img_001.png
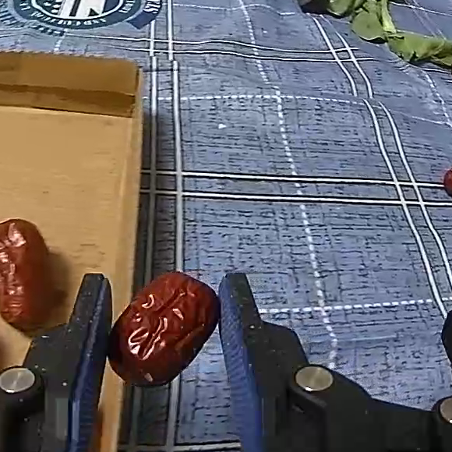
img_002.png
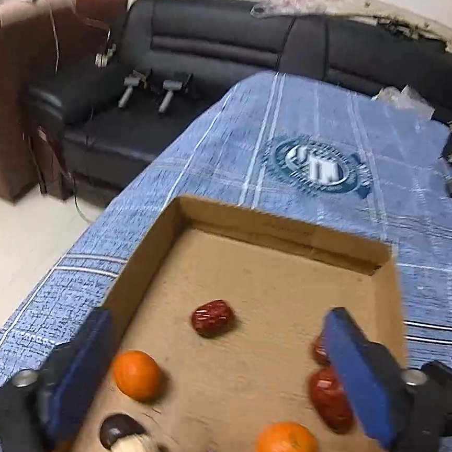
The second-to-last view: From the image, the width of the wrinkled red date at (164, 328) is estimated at 20 mm.
